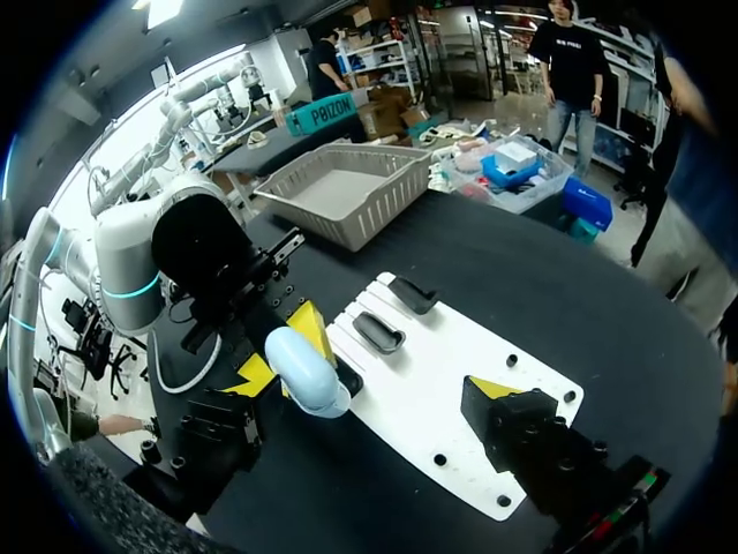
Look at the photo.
At what distance from the camera does pixel (386, 88) appear (centimetres)? Answer in a sentence. Answer: The camera is separated from pixel (386, 88) by 222.6 cm.
What is the depth separation between pixel (385, 420) and pixel (353, 154), the farther of the two (centimetres)? Answer in a sentence. Answer: Measured from the camera, pixel (353, 154) sits behind pixel (385, 420) by 31.3 cm.
whether pixel (504, 316) is farther from the viewer than pixel (516, 181)
(yes/no) Answer: no
For this image, is the camera closer to pixel (338, 299) or not, when compared with pixel (518, 122)? (yes/no) Answer: yes
Distance from pixel (504, 316) to pixel (518, 122) (centimetres)? Answer in a sentence. Answer: The actual distance between pixel (518, 122) and pixel (504, 316) is close to 377.3 cm.
Work out how far pixel (385, 420) is from pixel (338, 299). Give it in centimetres. Answer in a sentence. Answer: The segment joining pixel (385, 420) and pixel (338, 299) has a length of 17.6 cm.
